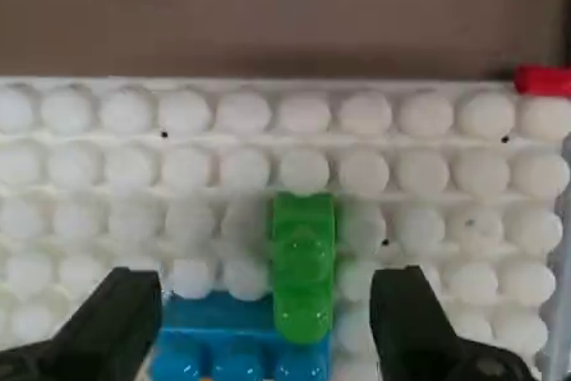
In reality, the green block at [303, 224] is 29 mm wide.
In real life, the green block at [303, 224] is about 71 mm long.
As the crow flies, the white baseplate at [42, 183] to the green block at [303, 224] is 151 mm.
